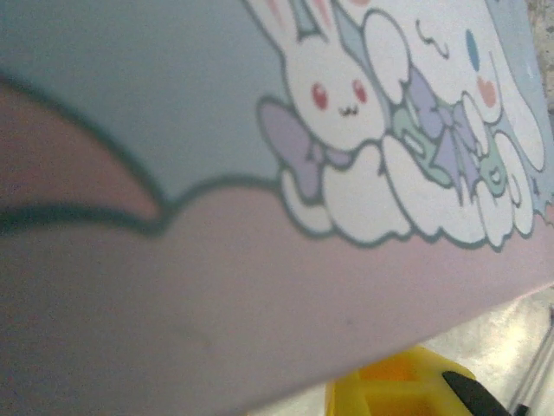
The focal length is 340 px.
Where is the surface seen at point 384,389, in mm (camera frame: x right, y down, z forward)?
(18, 31, 58)

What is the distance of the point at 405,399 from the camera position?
56 millimetres

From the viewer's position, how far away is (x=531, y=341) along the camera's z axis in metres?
0.456

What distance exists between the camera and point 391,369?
0.063 m

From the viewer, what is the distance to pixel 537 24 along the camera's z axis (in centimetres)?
40.9

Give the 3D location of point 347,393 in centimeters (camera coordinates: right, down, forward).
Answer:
(1.1, 3.1, 5.7)

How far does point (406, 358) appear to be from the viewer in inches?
2.60

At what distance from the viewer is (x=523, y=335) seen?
1.407 ft

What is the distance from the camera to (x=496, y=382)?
36.5 cm

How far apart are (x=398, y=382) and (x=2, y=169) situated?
6.4 cm

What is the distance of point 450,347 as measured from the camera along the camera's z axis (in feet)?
0.925

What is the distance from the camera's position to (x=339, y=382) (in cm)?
5.8

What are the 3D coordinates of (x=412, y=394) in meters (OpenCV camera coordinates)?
(0.022, 0.031, 0.056)
